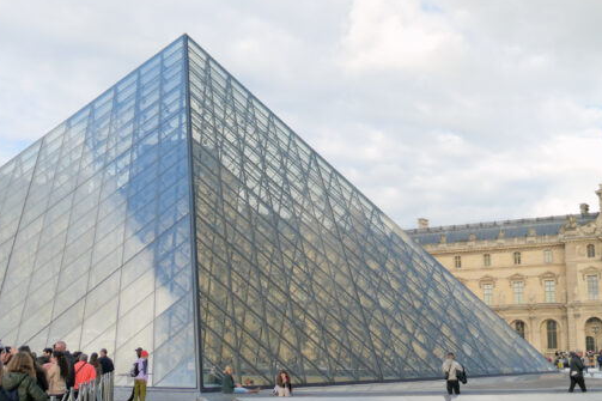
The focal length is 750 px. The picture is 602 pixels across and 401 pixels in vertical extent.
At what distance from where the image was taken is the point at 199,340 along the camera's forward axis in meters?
15.3

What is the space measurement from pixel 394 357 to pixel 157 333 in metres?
6.60

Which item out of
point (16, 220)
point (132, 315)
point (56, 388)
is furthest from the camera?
point (16, 220)

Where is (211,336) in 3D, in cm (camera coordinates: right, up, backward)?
(-189, -289, -1593)

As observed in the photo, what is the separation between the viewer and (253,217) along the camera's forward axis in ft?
66.0

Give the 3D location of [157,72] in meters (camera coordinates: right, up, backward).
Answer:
(-4.83, 4.31, -25.58)

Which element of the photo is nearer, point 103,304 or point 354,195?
point 103,304

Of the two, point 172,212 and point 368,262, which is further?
point 368,262

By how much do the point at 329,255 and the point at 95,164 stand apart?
24.7 feet

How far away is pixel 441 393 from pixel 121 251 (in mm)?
8129

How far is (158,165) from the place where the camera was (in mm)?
20536

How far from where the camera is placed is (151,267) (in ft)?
56.5

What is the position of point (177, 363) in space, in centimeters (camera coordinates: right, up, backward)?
(-253, -335, -1549)

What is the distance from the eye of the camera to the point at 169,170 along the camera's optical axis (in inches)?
784

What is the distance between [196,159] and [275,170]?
3909 mm

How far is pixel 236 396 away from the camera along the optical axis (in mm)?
13943

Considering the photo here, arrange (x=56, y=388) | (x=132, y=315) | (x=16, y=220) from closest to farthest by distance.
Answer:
(x=56, y=388), (x=132, y=315), (x=16, y=220)

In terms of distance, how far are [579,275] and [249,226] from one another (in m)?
51.5

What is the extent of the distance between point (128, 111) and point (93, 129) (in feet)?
4.41

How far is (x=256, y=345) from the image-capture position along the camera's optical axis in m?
16.9

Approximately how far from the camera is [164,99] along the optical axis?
76.9 feet

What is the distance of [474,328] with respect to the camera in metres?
23.3
